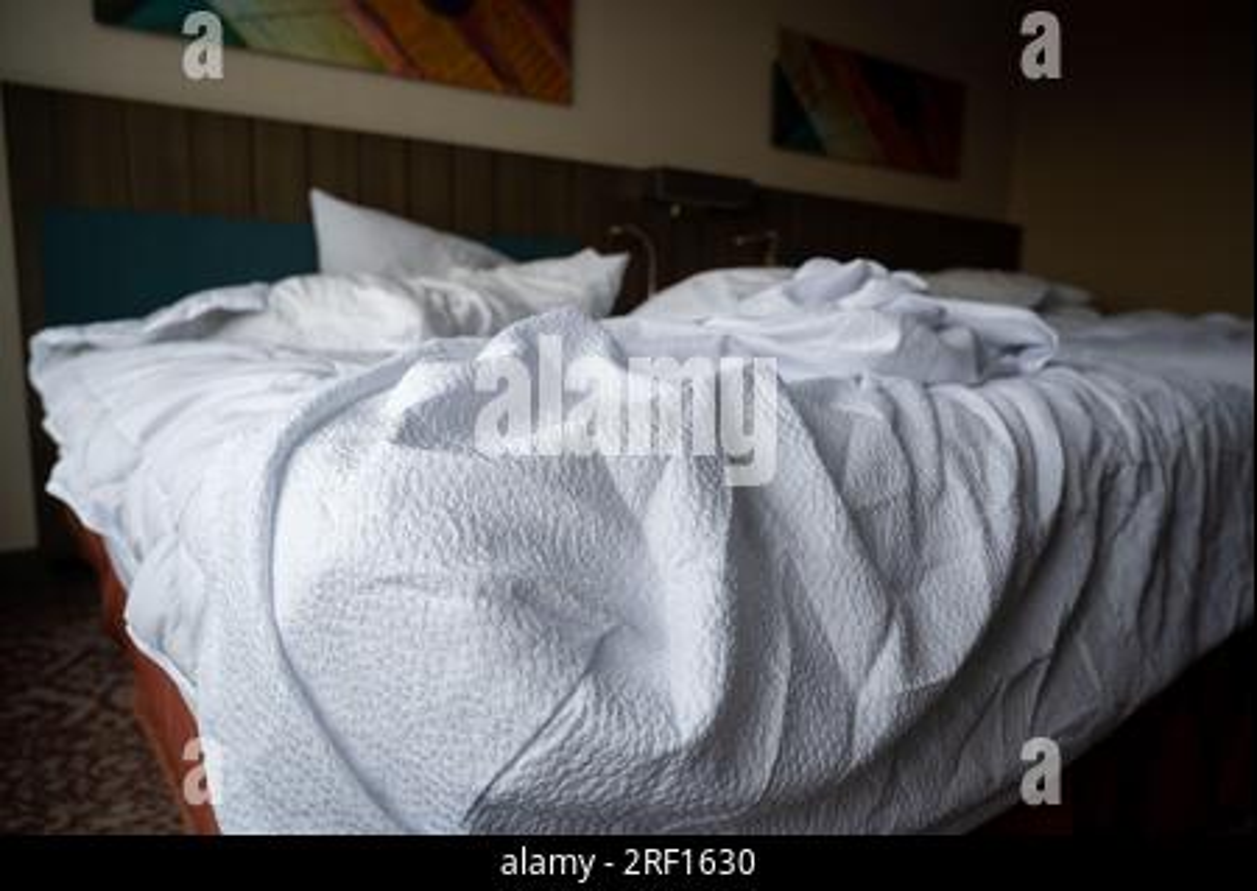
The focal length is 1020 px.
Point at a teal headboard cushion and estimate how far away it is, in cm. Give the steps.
Position in the image: (182, 261)
Edges: (48, 266), (579, 244)
Size in the image = √((579 − 48)² + (266 − 244)²) = 531 px
Real size ≈ 127.3 cm
Depth = focal length × real size ÷ size in the image = 1020 × 127.3 ÷ 531 = 244.5 cm
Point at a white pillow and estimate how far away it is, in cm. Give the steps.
Position in the image: (389, 244)
Edges: (314, 224), (509, 261)
Size in the image = √((509 − 314)² + (261 − 224)²) = 198 px
Real size ≈ 54.2 cm
Depth = focal length × real size ÷ size in the image = 1020 × 54.2 ÷ 198 = 279.2 cm
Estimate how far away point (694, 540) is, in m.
1.13
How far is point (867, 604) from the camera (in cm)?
121.9
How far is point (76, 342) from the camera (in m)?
2.18
